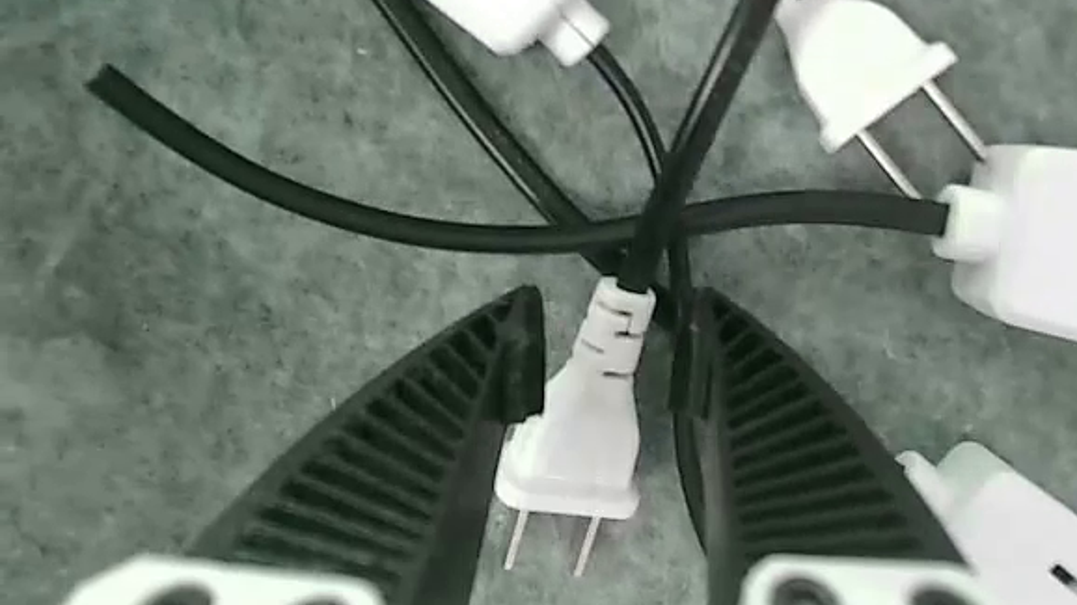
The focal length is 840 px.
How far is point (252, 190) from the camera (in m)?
0.14
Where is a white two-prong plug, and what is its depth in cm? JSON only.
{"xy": [859, 60], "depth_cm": 13.3}
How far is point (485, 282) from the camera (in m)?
0.14
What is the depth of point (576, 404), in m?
0.13
